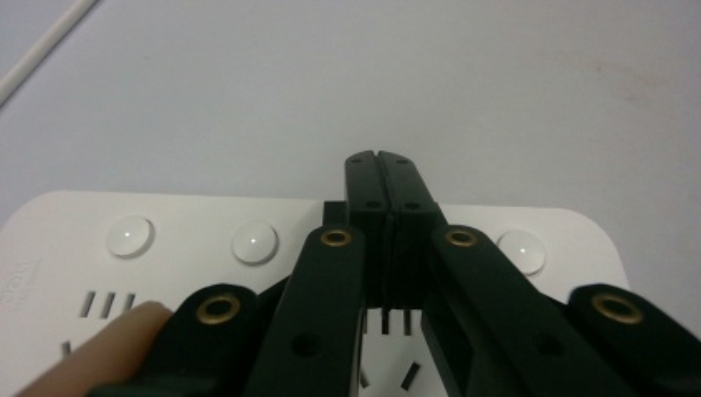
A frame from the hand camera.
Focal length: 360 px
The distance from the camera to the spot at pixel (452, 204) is 0.154 m.
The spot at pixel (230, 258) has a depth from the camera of 0.139 m.
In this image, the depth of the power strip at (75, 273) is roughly 0.137 m.
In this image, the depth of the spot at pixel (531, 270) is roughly 0.133 m.
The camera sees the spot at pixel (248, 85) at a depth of 0.189 m.
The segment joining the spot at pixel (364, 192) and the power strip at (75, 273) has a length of 0.121 m.
